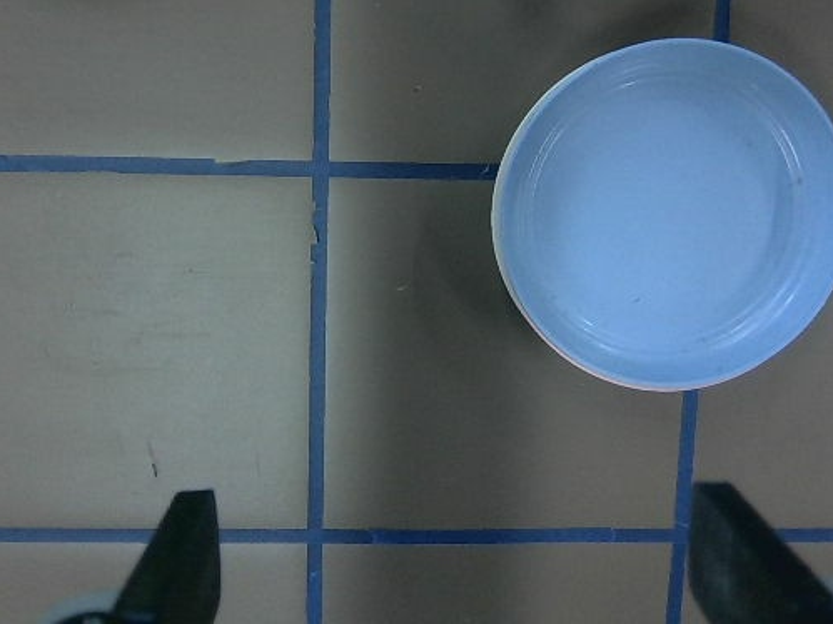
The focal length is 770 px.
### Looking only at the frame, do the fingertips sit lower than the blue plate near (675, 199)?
yes

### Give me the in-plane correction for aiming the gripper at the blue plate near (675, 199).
right 162 millimetres and up 38 millimetres

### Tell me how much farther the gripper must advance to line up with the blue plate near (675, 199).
325 millimetres

